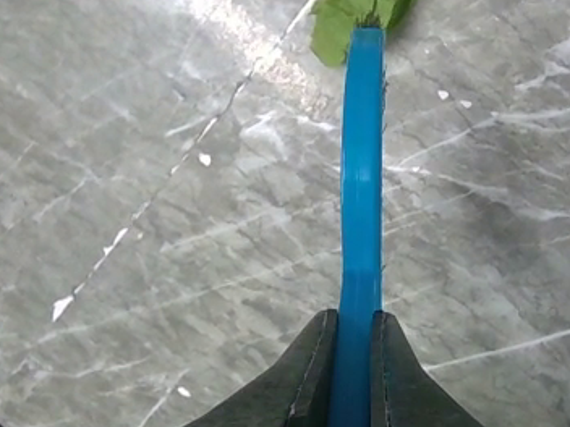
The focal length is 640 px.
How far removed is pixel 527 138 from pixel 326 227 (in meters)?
0.104

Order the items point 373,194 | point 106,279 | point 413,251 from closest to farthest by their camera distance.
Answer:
point 373,194, point 413,251, point 106,279

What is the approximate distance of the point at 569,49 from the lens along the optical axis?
0.810 feet

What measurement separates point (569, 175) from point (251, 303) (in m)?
0.173

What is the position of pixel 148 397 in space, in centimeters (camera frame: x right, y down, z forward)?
(-8.1, 11.0, 39.0)

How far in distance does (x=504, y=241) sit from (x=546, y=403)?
88 millimetres

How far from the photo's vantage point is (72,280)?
0.381 metres

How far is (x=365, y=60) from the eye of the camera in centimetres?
15.6

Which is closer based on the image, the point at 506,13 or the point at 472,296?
the point at 506,13

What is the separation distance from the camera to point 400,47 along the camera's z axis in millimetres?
272

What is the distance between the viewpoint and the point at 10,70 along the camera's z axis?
0.351 meters

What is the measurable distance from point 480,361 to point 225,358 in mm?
140

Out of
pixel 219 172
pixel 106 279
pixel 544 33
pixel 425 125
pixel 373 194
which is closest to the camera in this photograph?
pixel 373 194

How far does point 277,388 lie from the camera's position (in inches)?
3.83

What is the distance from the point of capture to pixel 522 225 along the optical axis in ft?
0.902

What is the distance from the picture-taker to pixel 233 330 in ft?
1.152

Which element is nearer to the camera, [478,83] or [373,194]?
[373,194]

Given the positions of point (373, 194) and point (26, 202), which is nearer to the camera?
point (373, 194)

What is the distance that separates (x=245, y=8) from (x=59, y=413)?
283mm

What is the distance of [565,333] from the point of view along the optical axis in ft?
0.926

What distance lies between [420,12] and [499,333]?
153 mm

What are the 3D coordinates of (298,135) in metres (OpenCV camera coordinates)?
(0.007, -0.036, 0.302)

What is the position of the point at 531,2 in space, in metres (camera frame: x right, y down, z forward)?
(0.098, -0.085, 0.247)
